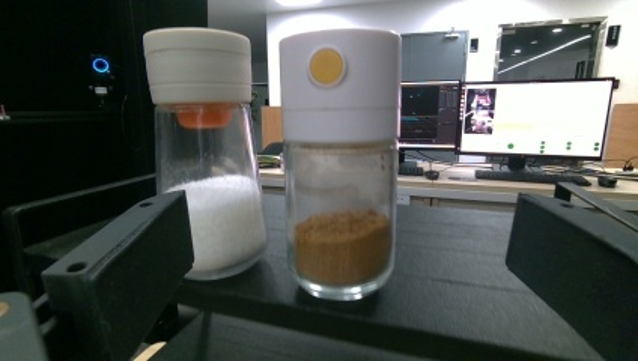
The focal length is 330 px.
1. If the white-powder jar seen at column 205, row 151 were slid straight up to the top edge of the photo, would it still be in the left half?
Yes
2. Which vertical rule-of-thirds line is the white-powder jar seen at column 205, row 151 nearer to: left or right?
Left
